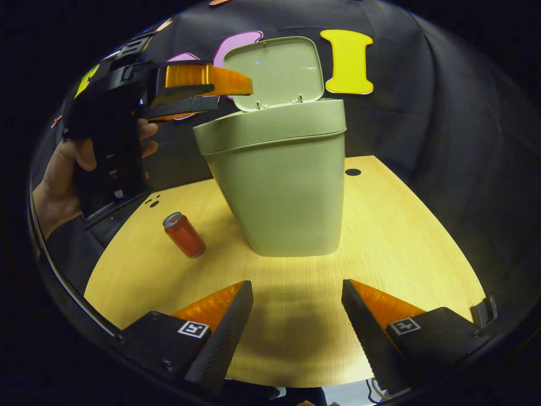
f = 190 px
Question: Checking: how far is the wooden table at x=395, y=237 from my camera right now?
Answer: about 28.8 centimetres

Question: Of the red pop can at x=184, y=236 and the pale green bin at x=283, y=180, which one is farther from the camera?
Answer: the red pop can

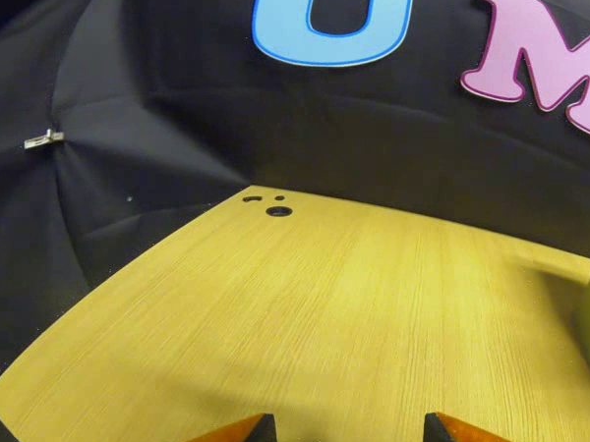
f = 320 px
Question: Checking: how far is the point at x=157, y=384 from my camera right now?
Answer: about 24.0 centimetres

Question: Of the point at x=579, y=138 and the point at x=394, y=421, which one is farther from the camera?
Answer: the point at x=579, y=138

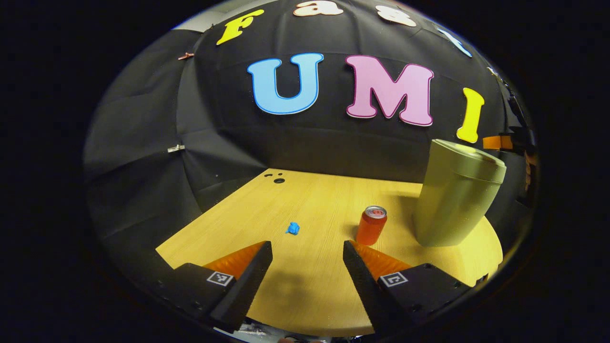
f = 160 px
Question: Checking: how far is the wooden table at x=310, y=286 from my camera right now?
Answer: about 23.1 centimetres

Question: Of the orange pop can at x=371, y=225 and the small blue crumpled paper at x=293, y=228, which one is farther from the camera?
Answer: the small blue crumpled paper

